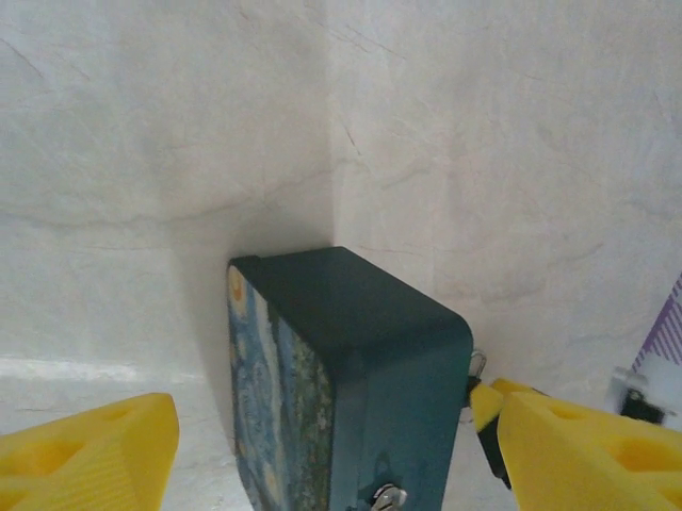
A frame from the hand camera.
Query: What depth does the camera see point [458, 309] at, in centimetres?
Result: 37.3
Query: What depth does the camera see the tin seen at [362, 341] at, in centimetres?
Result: 16.6
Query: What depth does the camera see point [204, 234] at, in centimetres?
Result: 23.9
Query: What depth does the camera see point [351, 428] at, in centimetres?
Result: 16.3
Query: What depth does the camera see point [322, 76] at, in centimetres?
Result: 24.2
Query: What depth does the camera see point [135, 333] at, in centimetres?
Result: 23.9
